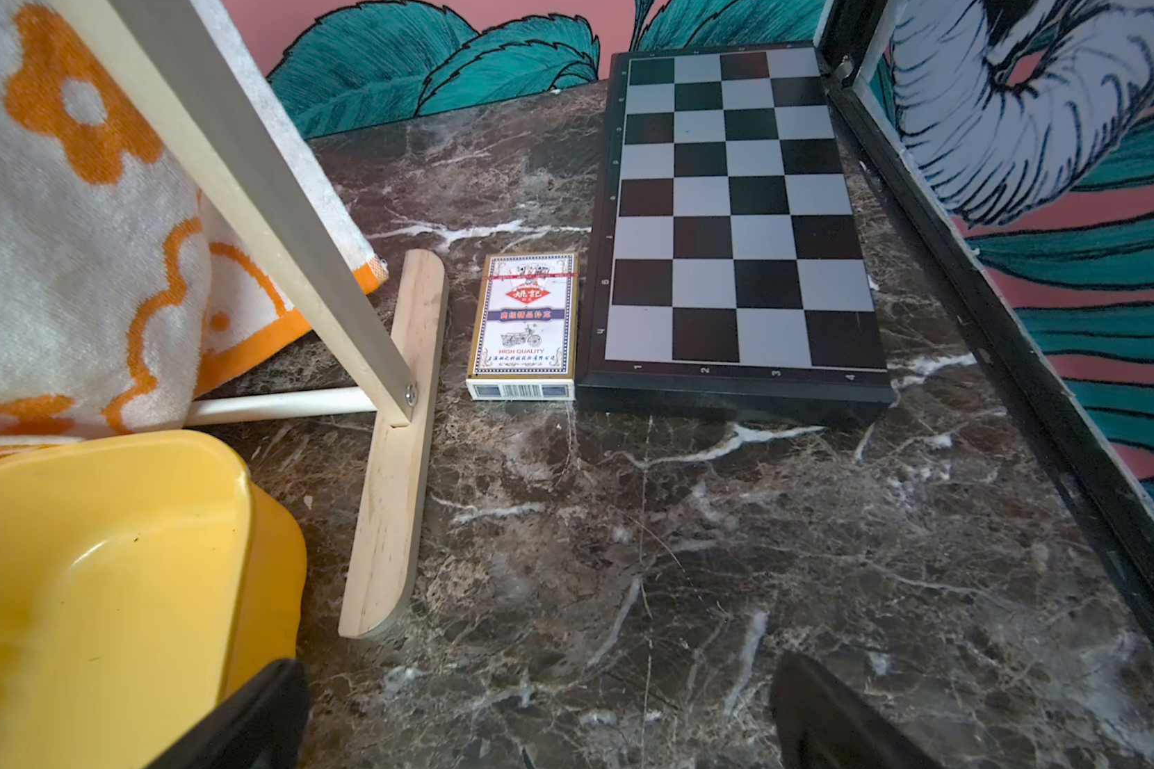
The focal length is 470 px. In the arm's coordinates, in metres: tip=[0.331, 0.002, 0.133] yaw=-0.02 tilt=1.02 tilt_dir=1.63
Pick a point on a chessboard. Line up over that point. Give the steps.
Chessboard: pixel (738, 201)
Spot straight below the gripper: (569, 704)
Gap right in the picture ≈ 0.107 m
Gap up in the picture ≈ 0.233 m
Picture right, in the arm's axes = (cos(yaw), sin(yaw)) = (cos(-0.02), sin(-0.02)) = (1.000, -0.020)
Picture up, in the arm's axes = (-sin(yaw), cos(yaw)) = (0.020, 1.000)
Move = gap right × picture right + gap up × picture up = 0.107 × (1.000, -0.020) + 0.233 × (0.020, 1.000) = (0.112, 0.231) m
Target = tip + move = (0.331, 0.002) + (0.112, 0.231) = (0.443, 0.233) m
Length of the move = √(0.112² + 0.231²) = 0.257 m
Lined up to begin with (within 0.02 m)? 0.257 ≥ 0.02, so no
